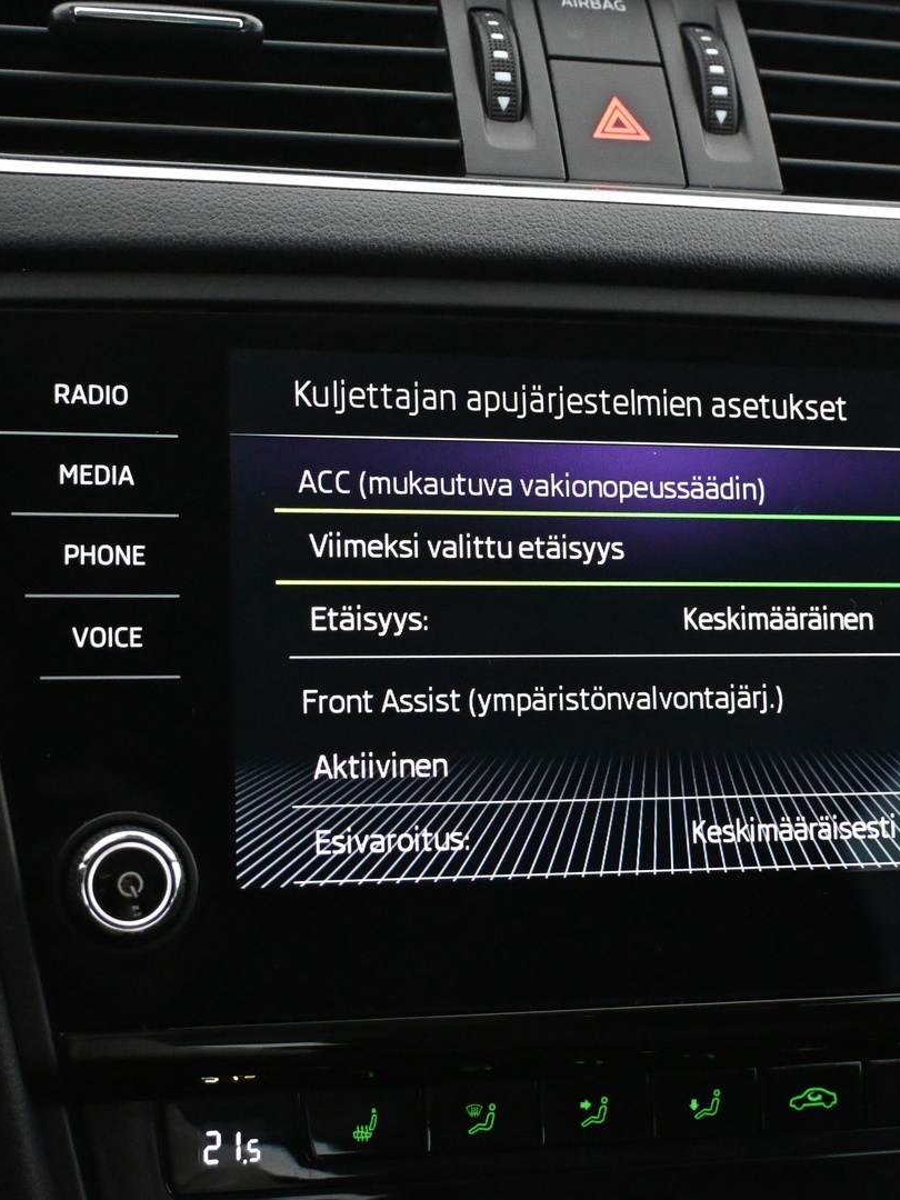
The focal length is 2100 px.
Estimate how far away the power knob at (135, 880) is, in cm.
38.6
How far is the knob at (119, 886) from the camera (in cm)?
38.6
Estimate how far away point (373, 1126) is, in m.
0.415
